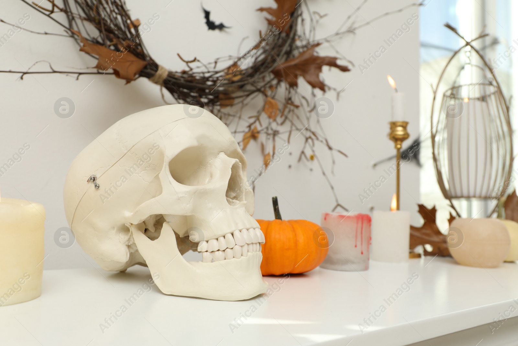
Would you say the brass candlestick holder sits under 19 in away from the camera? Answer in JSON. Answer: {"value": false}
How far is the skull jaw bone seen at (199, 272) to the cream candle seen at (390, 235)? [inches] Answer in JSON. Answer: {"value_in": 13.2}
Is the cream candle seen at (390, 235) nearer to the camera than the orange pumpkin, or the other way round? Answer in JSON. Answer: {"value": "orange pumpkin"}
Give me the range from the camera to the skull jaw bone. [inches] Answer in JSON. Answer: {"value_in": 20.5}
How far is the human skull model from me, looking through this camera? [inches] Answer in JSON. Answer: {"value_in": 20.5}
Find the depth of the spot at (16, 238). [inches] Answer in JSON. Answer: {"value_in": 19.5}
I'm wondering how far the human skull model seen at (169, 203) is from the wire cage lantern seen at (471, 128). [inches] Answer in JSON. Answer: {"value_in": 21.9}
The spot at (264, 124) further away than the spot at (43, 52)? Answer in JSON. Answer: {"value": true}
